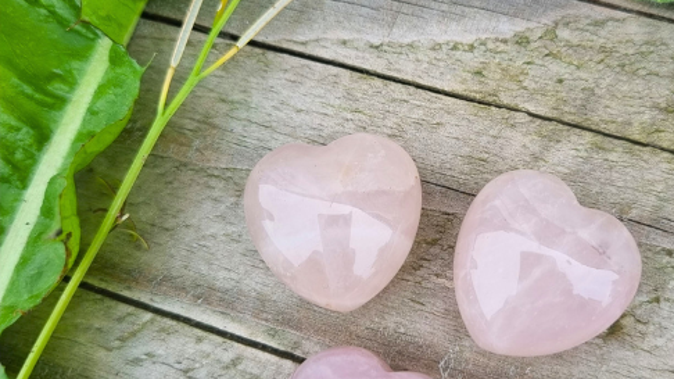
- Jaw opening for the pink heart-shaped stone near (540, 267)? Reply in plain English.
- The width across the pink heart-shaped stone near (540, 267) works out to 3.8 centimeters.
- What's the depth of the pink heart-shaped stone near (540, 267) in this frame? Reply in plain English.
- From the lens, the pink heart-shaped stone near (540, 267) is about 31.7 centimeters away.
